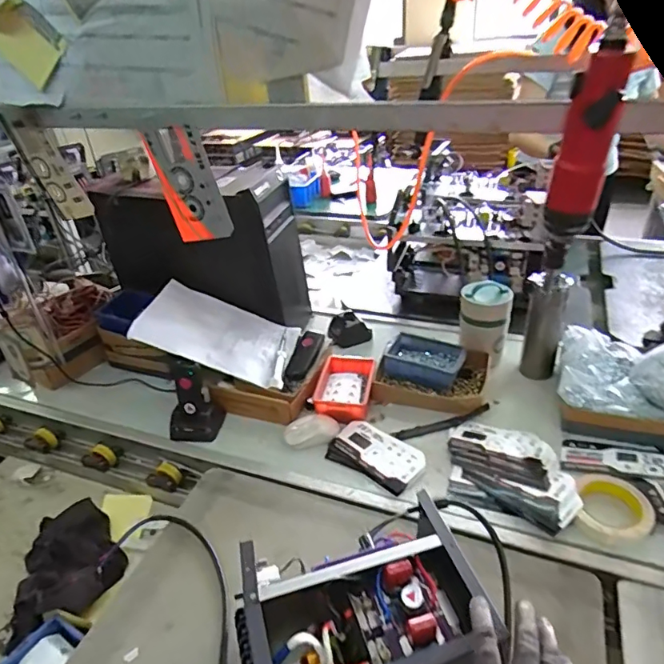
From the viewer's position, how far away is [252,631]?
46.6cm

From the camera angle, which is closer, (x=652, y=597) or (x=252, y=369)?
(x=652, y=597)

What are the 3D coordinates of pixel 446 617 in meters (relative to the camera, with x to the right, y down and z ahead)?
(0.116, 0.288, 0.499)

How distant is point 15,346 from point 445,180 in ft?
3.70

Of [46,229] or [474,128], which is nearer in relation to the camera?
[474,128]

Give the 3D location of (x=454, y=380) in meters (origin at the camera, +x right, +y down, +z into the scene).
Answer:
(0.226, 0.090, 0.923)

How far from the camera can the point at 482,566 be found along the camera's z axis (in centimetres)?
66.6

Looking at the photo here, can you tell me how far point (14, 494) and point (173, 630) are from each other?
492 millimetres

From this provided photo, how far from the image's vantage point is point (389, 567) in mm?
518

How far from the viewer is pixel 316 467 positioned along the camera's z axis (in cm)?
82.0

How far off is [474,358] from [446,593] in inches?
20.66

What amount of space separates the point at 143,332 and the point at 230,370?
16.9 cm

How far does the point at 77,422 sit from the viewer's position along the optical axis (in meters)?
0.96

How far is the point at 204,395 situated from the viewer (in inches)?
35.34

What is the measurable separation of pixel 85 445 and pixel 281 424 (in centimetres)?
38.3

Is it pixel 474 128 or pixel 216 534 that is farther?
pixel 474 128

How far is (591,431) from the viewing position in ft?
2.75

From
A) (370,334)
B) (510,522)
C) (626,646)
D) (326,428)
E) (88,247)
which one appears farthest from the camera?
(88,247)

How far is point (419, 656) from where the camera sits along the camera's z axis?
1.467ft

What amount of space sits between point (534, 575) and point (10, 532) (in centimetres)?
83.8

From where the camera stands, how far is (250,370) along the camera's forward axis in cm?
95.1

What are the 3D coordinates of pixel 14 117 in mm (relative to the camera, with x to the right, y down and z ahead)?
(-389, -263, 615)

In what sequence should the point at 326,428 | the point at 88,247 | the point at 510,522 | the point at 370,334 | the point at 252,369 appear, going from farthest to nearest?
the point at 88,247
the point at 370,334
the point at 252,369
the point at 326,428
the point at 510,522
